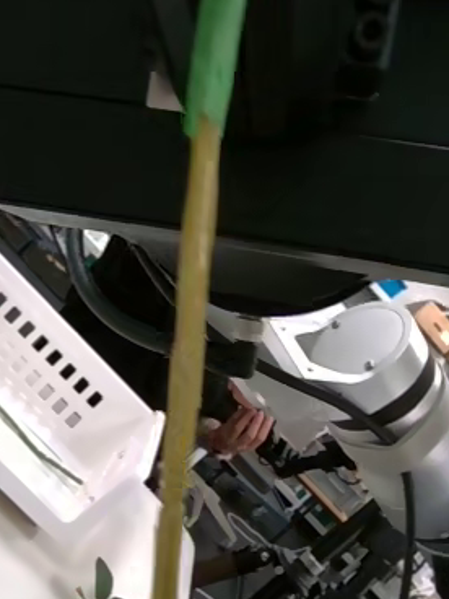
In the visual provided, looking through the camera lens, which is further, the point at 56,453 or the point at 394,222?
the point at 56,453

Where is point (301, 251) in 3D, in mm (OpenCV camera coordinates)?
(13, -8, 110)

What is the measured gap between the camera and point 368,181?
0.11 metres

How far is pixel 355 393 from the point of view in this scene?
311mm

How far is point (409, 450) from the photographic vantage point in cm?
33.1

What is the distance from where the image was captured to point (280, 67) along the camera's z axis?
0.09 meters

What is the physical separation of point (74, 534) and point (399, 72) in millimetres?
546

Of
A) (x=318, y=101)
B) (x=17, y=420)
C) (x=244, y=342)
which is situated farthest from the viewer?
(x=17, y=420)

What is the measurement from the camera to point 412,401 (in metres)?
0.32

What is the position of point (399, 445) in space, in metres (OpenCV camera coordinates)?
(0.092, 0.077, 0.330)

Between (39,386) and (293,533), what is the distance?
3.92m

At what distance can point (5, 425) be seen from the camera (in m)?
0.69

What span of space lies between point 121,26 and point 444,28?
0.170 feet

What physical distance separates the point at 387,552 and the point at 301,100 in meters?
0.88

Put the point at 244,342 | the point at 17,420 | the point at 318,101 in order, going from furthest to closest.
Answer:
the point at 17,420, the point at 244,342, the point at 318,101

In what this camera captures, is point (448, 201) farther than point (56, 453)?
No

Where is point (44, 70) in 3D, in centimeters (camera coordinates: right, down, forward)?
(-3.1, -3.9, 11.3)

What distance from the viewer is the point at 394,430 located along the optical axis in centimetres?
32.3

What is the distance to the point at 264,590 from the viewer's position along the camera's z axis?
39.56 inches

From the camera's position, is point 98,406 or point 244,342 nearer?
point 244,342

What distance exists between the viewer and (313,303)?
0.542 ft
